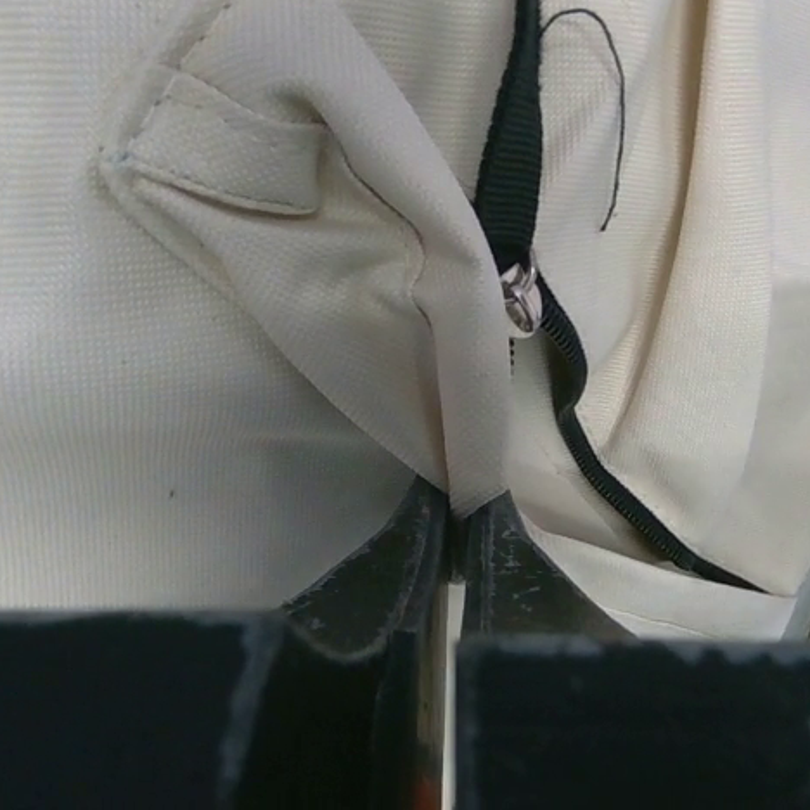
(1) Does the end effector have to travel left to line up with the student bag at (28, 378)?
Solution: Yep
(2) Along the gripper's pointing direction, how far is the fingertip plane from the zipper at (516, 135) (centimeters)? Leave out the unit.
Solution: 3.5
